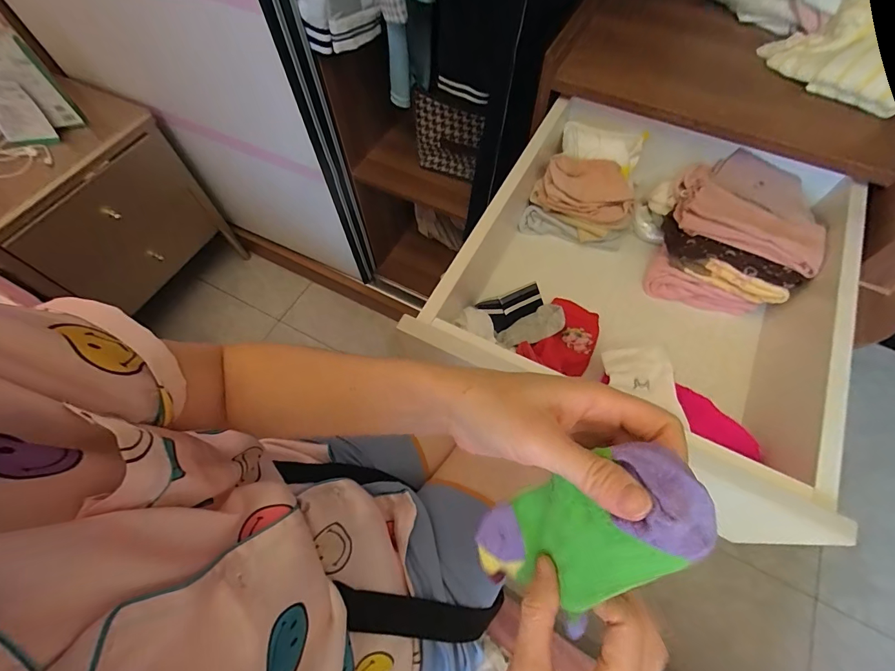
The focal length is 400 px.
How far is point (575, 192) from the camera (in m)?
0.56
